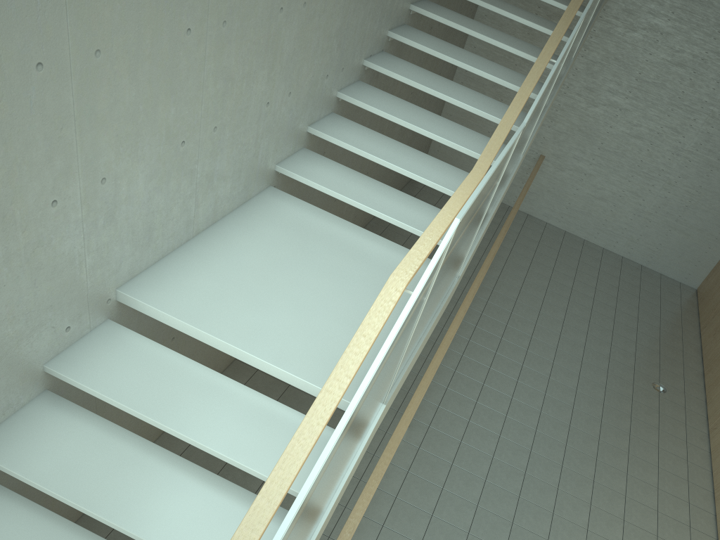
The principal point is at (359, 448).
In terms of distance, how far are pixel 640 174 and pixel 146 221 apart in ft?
26.2

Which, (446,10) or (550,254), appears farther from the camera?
(550,254)

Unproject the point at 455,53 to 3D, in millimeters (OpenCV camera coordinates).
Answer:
(853, -3542, 5346)

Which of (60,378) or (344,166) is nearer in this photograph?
(60,378)

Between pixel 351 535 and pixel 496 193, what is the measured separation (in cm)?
238

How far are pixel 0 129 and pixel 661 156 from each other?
8.85 m

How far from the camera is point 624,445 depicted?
20.1 feet

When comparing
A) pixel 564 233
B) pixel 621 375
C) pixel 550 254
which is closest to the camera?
pixel 621 375

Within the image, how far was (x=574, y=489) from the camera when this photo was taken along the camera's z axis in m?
5.47

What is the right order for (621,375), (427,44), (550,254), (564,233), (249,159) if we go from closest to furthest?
(249,159) → (427,44) → (621,375) → (550,254) → (564,233)

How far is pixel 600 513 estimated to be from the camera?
5.35 metres

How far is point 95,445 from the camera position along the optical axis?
2.85m

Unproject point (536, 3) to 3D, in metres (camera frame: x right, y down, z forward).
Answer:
(2.30, -5.82, 7.81)

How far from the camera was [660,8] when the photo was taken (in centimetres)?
740

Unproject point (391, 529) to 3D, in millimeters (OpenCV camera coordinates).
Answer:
(241, 619, 4608)

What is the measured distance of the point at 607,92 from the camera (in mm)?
8128

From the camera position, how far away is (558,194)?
30.0 ft

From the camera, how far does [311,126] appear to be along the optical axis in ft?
15.0

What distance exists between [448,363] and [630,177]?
4896 millimetres

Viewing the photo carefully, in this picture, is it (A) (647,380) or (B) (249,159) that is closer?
(B) (249,159)

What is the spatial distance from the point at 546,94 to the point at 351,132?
1.47 meters

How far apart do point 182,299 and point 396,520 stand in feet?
7.67

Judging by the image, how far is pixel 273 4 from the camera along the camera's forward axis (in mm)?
3328
